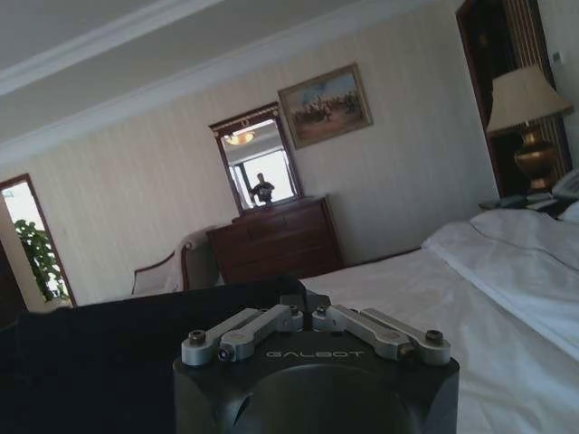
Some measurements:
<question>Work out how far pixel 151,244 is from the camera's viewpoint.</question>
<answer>~395.2cm.</answer>
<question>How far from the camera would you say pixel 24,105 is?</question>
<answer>~320.5cm.</answer>
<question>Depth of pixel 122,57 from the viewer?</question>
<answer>~289.9cm.</answer>
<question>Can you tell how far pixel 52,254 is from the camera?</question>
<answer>~441.1cm.</answer>
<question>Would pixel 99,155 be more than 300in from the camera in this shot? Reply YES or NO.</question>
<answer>NO.</answer>
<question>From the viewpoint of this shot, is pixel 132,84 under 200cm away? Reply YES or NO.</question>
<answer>NO.</answer>
